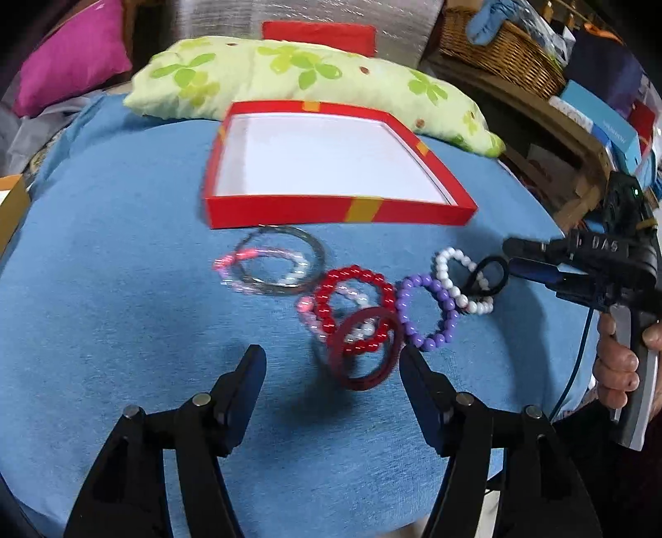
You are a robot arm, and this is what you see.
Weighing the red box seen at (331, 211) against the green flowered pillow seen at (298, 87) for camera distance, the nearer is the red box.
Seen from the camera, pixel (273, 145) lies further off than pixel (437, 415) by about twenty centimetres.
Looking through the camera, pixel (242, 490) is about ten centimetres away.
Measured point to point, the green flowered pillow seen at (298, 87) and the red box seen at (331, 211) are twenty-nine centimetres apart.
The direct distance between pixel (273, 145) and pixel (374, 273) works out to twenty-one centimetres.
